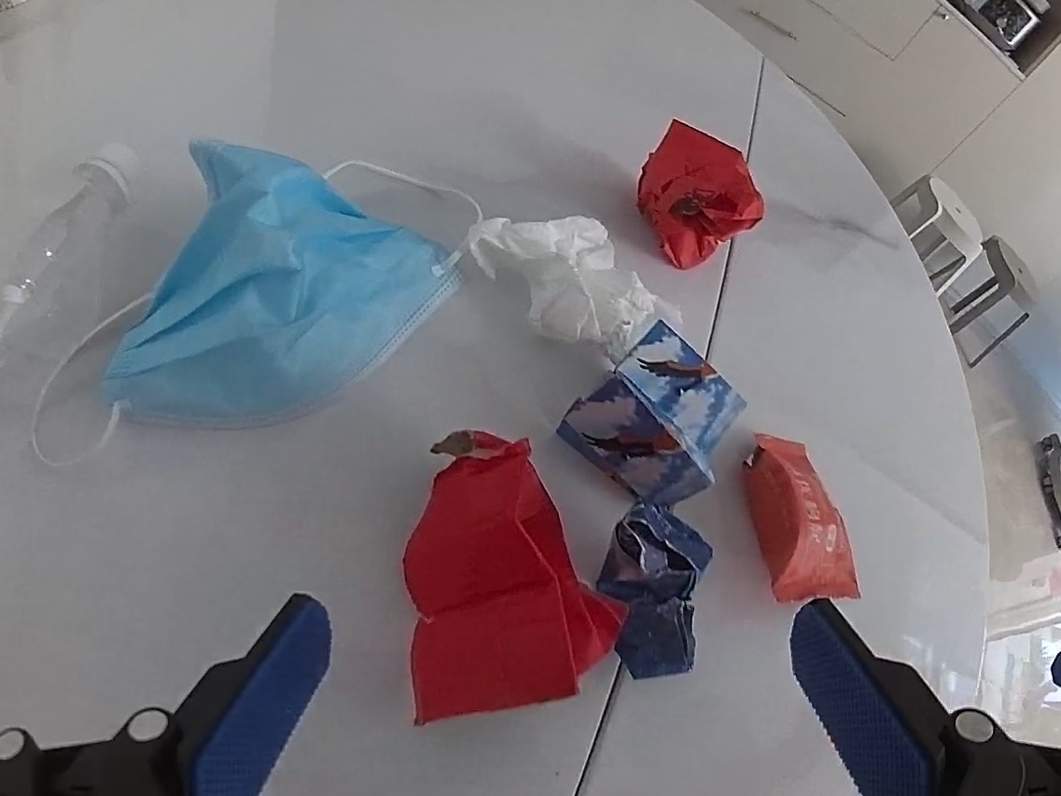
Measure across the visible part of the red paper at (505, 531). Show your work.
Physical size ≈ 7.8 cm
Opposite edges: (495, 435), (525, 705)
Apparent size = sqrt((525 - 495)^2 + (705 - 435)^2) = 272 px
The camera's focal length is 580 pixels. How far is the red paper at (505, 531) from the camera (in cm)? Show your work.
Distance = focal length * physical size / apparent size = 580 * 7.8 / 272 = 16.6 cm
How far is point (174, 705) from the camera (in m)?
0.138
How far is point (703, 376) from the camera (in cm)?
21.8
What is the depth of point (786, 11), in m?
1.343
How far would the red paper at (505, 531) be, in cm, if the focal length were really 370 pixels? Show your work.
Distance = focal length * physical size / apparent size = 370 * 7.8 / 272 = 10.6 cm
